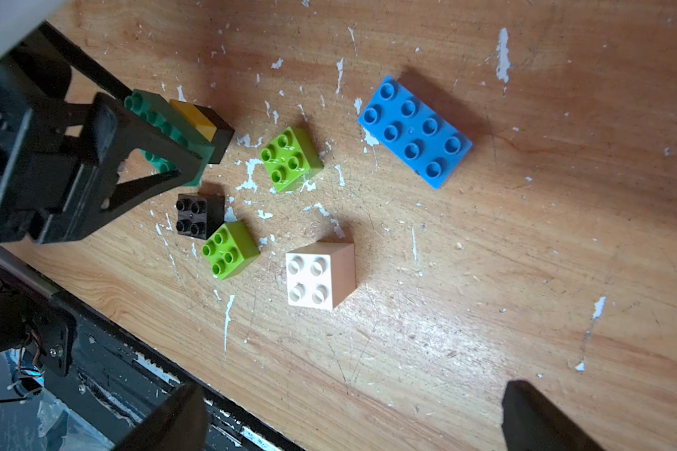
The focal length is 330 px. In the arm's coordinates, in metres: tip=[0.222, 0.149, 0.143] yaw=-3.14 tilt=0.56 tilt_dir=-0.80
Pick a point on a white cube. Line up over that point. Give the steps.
White cube: pixel (319, 276)
Where the gripper would land: (436, 281)
Gap right in the image ≈ -0.063 m
Gap up in the image ≈ 0.006 m
Image right, in the arm's axes = (cos(yaw), sin(yaw)) = (cos(-3.14), sin(-3.14)) = (-1.000, -0.002)
Image up, in the arm's axes = (-sin(yaw), cos(yaw)) = (0.002, -1.000)
Move = gap right × image right + gap up × image up = -0.063 × (-1.000, -0.002) + 0.006 × (0.002, -1.000) = (0.063, -0.006) m
Target = tip + move = (0.222, 0.149) + (0.063, -0.006) = (0.285, 0.143) m
Length of the move = √(0.063² + (-0.006)²) = 0.063 m
Lined up already (within 0.02 m)? 0.063 ≥ 0.02, so no
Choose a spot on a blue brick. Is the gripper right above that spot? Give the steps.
Blue brick: pixel (416, 132)
Where the gripper would land: (436, 281)
Gap right in the image ≈ -0.011 m
Gap up in the image ≈ 0.086 m
Image right, in the arm's axes = (cos(yaw), sin(yaw)) = (cos(-3.14), sin(-3.14)) = (-1.000, -0.002)
Image up, in the arm's axes = (-sin(yaw), cos(yaw)) = (0.002, -1.000)
Move = gap right × image right + gap up × image up = -0.011 × (-1.000, -0.002) + 0.086 × (0.002, -1.000) = (0.011, -0.086) m
Target = tip + move = (0.222, 0.149) + (0.011, -0.086) = (0.233, 0.063) m
Length of the move = √(0.011² + (-0.086)²) = 0.087 m
Lined up (within 0.02 m)? 0.087 ≥ 0.02, so no
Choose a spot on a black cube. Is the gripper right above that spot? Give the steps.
Black cube: pixel (198, 214)
Where the gripper would land: (436, 281)
Gap right in the image ≈ -0.190 m
Gap up in the image ≈ 0.033 m
Image right, in the arm's axes = (cos(yaw), sin(yaw)) = (cos(-3.14), sin(-3.14)) = (-1.000, -0.002)
Image up, in the arm's axes = (-sin(yaw), cos(yaw)) = (0.002, -1.000)
Move = gap right × image right + gap up × image up = -0.190 × (-1.000, -0.002) + 0.033 × (0.002, -1.000) = (0.190, -0.033) m
Target = tip + move = (0.222, 0.149) + (0.190, -0.033) = (0.412, 0.116) m
Length of the move = √(0.190² + (-0.033)²) = 0.193 m
Lined up (within 0.02 m)? 0.193 ≥ 0.02, so no
